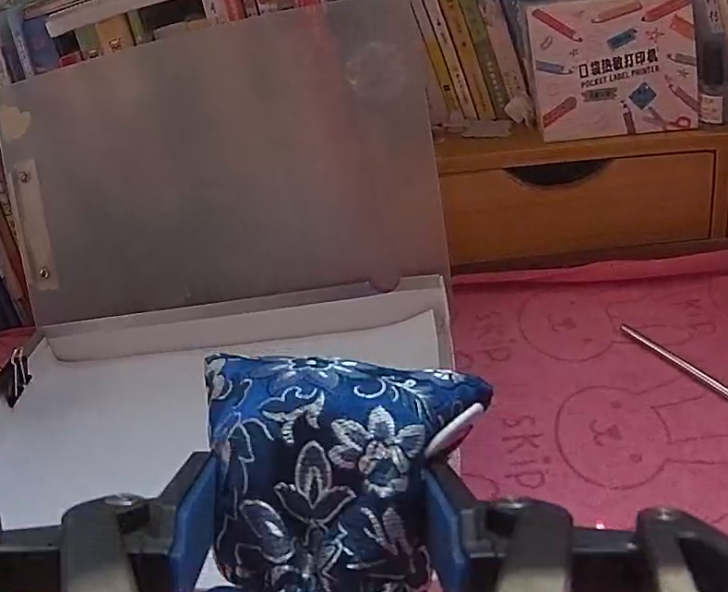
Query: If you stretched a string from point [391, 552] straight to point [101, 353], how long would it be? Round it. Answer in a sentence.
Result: The estimated distance from point [101, 353] to point [391, 552] is 40 centimeters.
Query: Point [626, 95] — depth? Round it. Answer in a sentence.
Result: The depth of point [626, 95] is 43 centimeters.
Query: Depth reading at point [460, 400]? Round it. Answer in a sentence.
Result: The scene depth at point [460, 400] is 14 centimeters.
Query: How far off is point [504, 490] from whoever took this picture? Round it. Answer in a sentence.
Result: The distance from the camera to point [504, 490] is 32 centimeters.
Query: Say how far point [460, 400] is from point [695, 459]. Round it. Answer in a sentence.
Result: From point [460, 400] to point [695, 459] it is 24 centimeters.
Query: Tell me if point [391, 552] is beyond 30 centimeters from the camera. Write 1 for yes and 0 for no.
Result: 0
